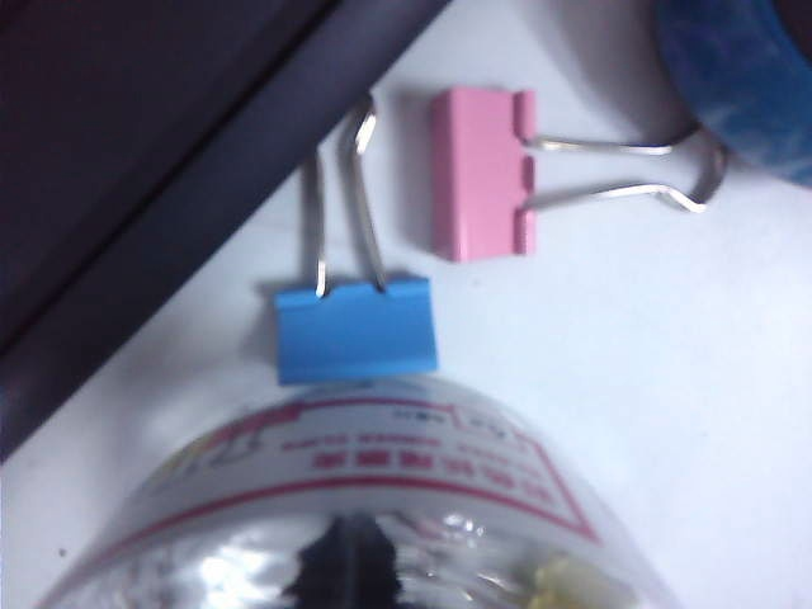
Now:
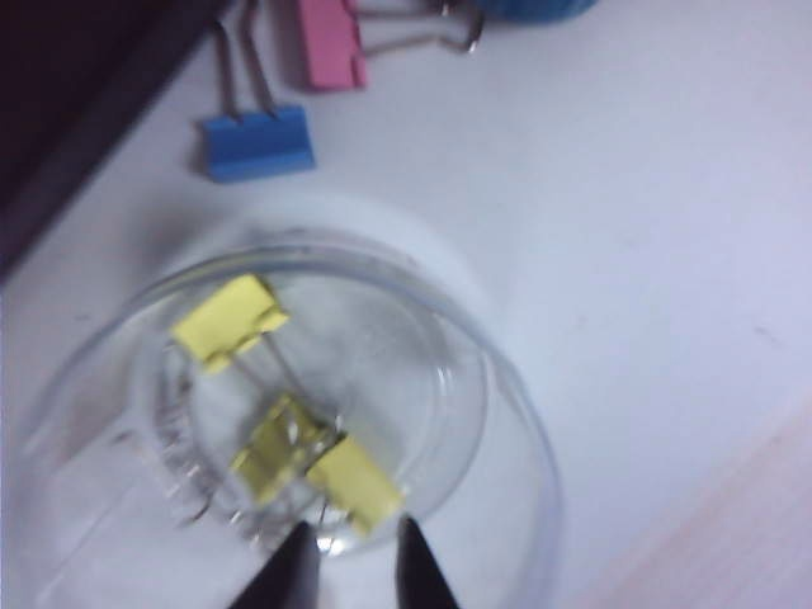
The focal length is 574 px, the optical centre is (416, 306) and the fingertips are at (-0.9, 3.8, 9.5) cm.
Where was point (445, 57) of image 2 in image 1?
[658, 212]
